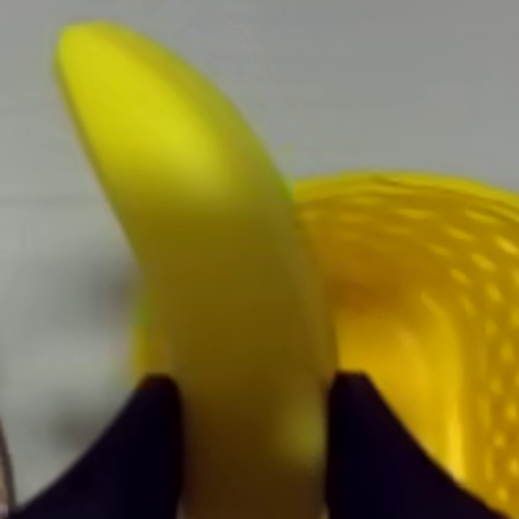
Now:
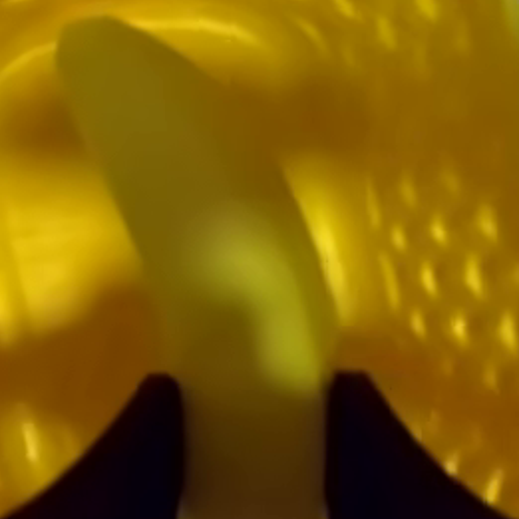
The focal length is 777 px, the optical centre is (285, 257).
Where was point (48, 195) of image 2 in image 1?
hidden
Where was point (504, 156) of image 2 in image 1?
out of view
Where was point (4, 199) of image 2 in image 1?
hidden
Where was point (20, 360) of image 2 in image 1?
hidden
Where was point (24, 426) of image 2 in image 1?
out of view
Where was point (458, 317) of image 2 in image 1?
out of view
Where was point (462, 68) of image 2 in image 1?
out of view
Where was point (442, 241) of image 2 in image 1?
out of view
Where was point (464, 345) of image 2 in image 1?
out of view
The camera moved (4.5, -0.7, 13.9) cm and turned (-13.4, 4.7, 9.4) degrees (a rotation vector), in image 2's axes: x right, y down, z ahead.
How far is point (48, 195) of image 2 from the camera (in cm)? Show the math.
Same point in image 1: hidden, so can't triangulate
Estimated depth ≈ 24.2 cm
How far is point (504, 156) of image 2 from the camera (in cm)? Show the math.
Same point in image 1: out of view, so can't triangulate
Estimated depth ≈ 17.5 cm
